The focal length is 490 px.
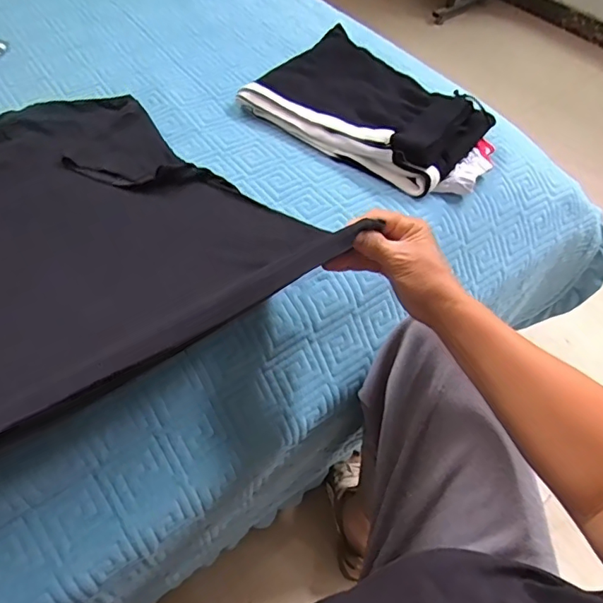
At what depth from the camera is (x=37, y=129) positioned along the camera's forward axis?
701mm

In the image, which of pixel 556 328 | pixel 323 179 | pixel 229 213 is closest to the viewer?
pixel 229 213

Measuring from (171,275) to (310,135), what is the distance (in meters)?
0.343

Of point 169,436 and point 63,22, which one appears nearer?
point 169,436

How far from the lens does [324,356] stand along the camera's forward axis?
23.58 inches

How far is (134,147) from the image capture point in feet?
2.274

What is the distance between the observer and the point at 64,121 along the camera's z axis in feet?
2.347

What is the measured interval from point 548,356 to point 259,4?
36.94 inches

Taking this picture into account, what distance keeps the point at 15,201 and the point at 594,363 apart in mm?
1193

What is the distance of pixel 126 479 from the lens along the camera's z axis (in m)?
0.494

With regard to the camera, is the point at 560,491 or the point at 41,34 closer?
the point at 560,491

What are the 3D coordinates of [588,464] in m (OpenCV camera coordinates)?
(0.223, 0.127, 0.382)

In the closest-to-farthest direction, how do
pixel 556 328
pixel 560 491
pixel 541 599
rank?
pixel 541 599
pixel 560 491
pixel 556 328

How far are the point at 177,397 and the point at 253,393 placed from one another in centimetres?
8.7

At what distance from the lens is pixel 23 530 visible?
1.486 feet

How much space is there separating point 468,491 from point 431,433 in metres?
0.063

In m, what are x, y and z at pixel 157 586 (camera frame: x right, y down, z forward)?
(-0.181, 0.358, 0.618)

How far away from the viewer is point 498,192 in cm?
73.8

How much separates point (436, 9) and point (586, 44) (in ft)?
2.246

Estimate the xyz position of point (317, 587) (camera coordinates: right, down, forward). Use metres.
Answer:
(0.026, 0.462, 0.794)

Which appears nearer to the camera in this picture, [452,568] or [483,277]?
[452,568]

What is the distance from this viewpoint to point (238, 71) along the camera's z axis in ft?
2.783

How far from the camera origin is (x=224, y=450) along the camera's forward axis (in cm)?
53.8
